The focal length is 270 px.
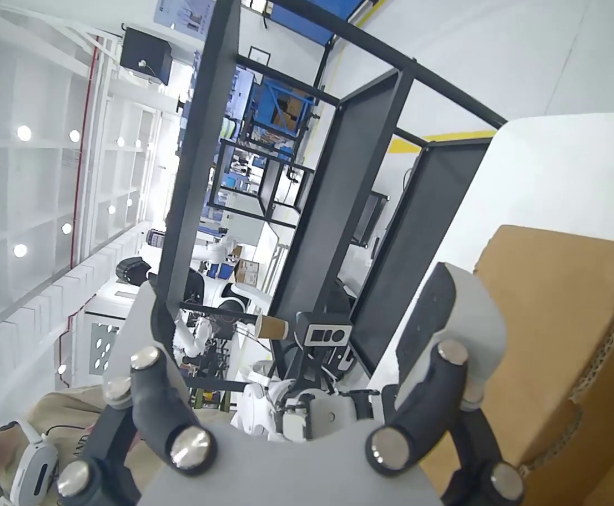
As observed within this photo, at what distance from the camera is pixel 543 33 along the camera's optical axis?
34.65 inches

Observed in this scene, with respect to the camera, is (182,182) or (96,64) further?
(96,64)

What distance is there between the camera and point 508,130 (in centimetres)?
37.4

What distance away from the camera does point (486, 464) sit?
0.213 ft

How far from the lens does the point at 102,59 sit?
3.483 m

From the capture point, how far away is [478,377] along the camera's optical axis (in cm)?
7.5

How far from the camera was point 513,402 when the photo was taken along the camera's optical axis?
0.506 feet

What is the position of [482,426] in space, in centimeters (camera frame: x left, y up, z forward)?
(-5.0, -5.0, 7.5)

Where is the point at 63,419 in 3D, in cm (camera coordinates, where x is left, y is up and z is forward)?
(63.5, -43.5, 64.7)

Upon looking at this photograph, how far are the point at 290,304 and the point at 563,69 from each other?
1.189m

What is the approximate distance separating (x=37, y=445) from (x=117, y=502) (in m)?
0.920

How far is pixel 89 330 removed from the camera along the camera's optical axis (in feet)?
13.365

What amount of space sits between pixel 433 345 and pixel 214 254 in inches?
58.01

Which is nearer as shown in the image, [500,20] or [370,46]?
[370,46]

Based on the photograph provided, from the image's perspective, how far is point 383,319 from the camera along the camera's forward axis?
0.901 metres

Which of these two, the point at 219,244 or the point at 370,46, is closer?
the point at 370,46

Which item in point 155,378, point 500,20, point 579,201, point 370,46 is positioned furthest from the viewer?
point 500,20

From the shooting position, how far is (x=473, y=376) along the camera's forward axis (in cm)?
7.5

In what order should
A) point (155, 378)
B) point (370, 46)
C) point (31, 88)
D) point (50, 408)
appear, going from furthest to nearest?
point (31, 88), point (50, 408), point (370, 46), point (155, 378)

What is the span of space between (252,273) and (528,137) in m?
1.640

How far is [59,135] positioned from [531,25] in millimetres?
5301

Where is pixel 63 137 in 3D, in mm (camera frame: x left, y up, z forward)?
(3642, 1705, 3742)
